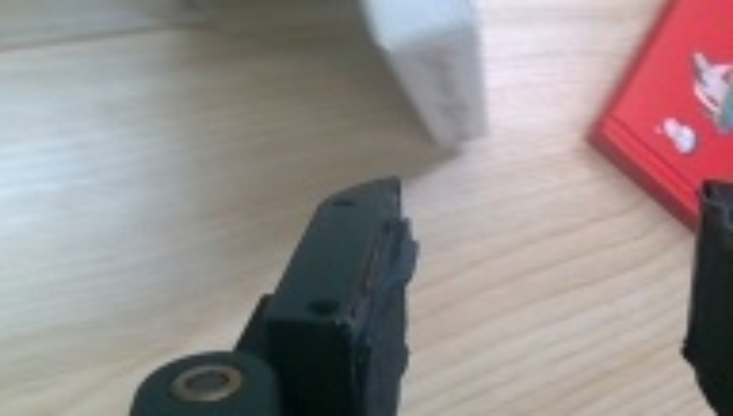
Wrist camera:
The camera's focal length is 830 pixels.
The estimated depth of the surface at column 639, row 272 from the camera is 27 cm.
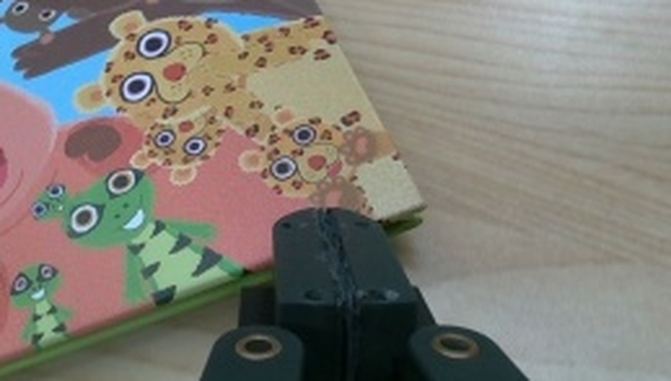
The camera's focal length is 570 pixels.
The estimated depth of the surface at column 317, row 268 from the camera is 8 cm.
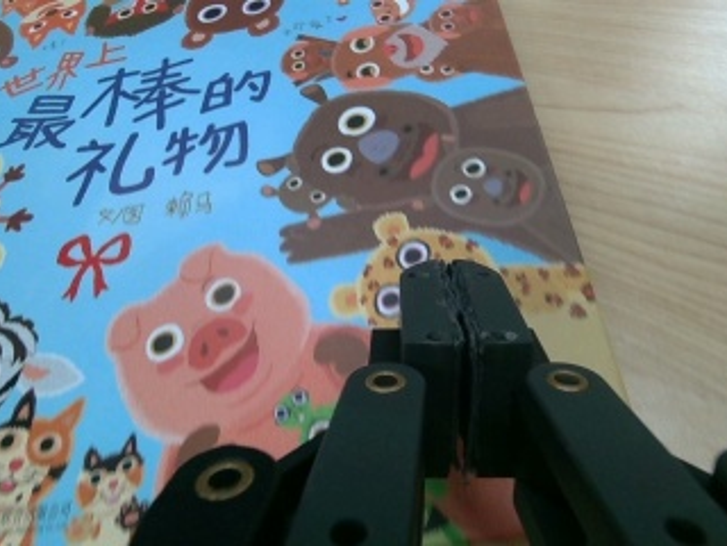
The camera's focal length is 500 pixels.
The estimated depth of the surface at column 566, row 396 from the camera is 6 cm.
